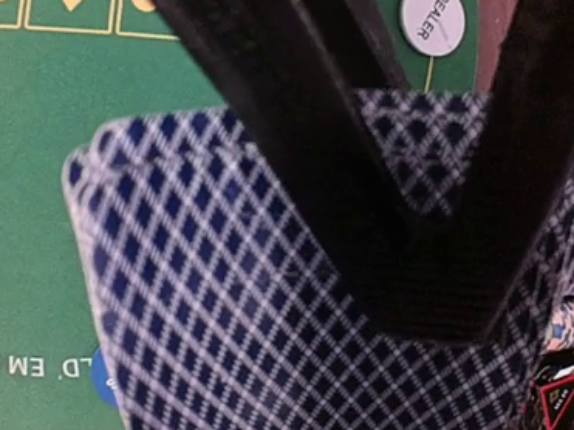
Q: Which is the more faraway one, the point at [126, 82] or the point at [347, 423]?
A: point at [126, 82]
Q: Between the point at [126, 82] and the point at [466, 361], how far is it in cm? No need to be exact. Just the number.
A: 22
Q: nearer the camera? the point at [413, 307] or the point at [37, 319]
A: point at [413, 307]
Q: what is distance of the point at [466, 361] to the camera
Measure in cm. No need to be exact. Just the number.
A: 7
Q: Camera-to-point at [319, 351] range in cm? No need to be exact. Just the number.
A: 7
